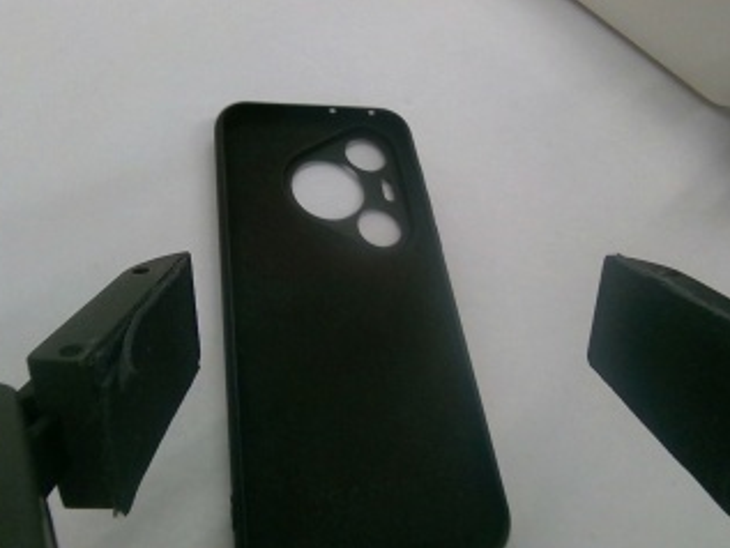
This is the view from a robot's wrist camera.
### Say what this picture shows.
The picture shows an empty black phone case lying between the two open jaws of a gripper.

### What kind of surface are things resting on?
They are on a plain white surface.

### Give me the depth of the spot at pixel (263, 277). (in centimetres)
17.1 centimetres or so.

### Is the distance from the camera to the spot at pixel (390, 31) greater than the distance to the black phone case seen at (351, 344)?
yes

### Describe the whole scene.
A black phone case lies with its inside facing up on a plain white surface, with round camera cutouts near its top. Two dark gripper jaws reach in from the left and right sides. The corner of a pale object shows at the upper right.

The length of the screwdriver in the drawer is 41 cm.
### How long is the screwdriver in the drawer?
The screwdriver in the drawer is 41 cm long.

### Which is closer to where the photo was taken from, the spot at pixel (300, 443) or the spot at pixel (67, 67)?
Should be the spot at pixel (300, 443).

